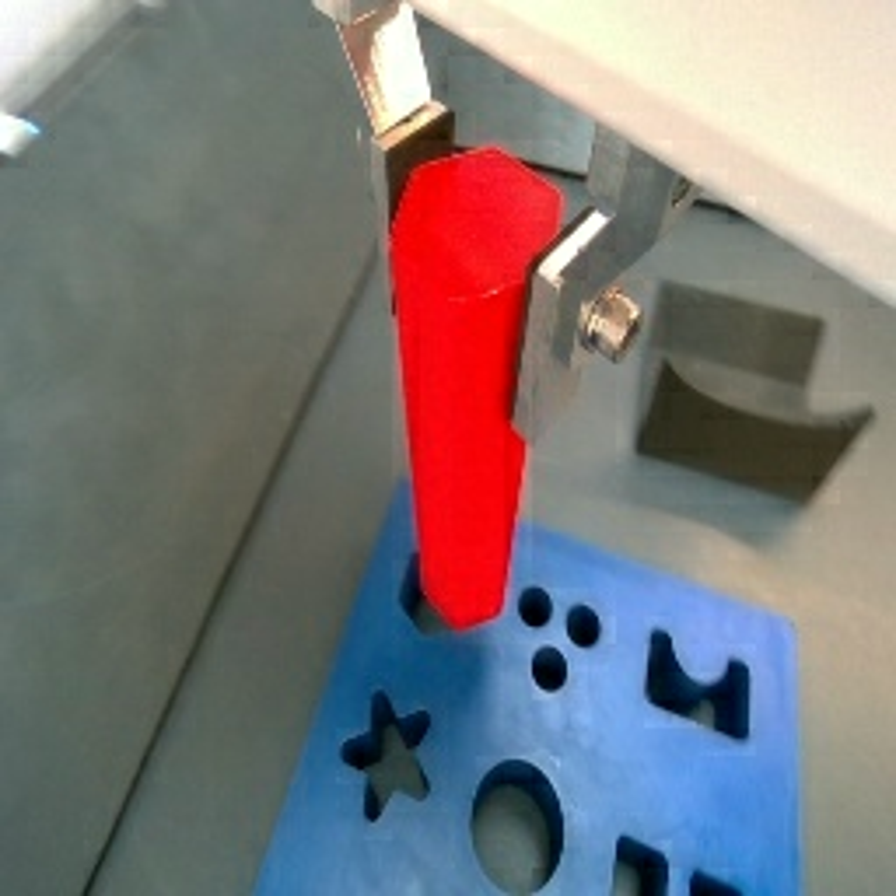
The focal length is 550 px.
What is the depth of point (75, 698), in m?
0.294
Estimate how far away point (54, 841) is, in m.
0.282
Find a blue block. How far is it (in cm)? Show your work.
Position in the image: (649, 715)
Opposite edges: (327, 691), (796, 691)
Apparent size = 796 − 327 = 469 px
Real size ≈ 24.0 cm
Distance = focal length × real size / apparent size = 550 × 24.0 / 469 = 28.1 cm
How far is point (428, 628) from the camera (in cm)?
34.6
